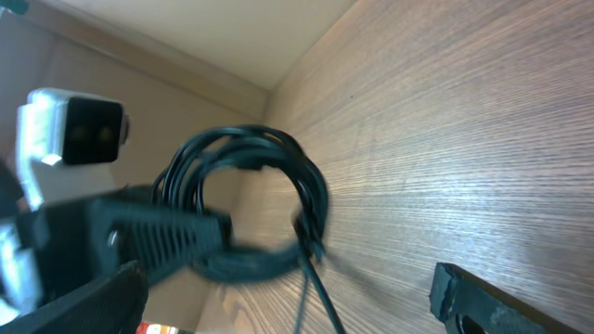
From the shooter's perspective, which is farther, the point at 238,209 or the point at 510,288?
the point at 238,209

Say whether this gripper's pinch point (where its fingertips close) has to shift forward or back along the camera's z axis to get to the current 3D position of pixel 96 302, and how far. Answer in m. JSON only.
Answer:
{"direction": "back", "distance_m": 0.024}

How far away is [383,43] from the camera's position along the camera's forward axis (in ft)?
1.38

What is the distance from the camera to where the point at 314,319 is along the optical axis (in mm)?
356

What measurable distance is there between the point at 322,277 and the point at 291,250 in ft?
0.75

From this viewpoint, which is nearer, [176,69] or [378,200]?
[378,200]

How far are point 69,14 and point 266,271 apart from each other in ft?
3.35

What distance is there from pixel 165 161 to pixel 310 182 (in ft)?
2.69

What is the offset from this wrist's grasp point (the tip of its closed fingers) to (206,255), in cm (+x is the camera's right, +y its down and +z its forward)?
(-4.7, 1.3, 6.6)

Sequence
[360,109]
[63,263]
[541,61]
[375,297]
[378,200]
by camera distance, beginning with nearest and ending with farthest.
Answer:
[63,263] < [541,61] < [375,297] < [378,200] < [360,109]

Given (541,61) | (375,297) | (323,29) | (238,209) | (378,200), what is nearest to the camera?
(541,61)

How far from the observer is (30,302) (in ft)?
0.49

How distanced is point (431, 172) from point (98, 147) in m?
0.26

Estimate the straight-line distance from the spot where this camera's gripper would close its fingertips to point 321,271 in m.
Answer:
0.30

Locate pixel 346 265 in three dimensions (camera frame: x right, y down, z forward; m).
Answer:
(0.058, 0.110, 0.332)

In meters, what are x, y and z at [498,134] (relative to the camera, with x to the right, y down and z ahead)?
(0.151, -0.024, 0.220)

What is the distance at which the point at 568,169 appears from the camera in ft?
0.57

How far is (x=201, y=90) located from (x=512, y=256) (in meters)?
0.91

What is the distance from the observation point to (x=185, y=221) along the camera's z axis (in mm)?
159

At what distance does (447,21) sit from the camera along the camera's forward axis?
1.021 feet

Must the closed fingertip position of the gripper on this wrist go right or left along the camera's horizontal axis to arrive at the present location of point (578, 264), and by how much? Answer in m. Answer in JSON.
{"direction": "right", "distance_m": 0.150}

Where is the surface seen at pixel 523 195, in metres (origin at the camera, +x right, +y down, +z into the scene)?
(0.148, 0.019, 0.192)

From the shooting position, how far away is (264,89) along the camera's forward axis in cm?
101.1

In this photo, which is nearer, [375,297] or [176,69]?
[375,297]

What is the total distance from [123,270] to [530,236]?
0.21m

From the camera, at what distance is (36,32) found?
0.80m

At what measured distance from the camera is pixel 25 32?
2.591ft
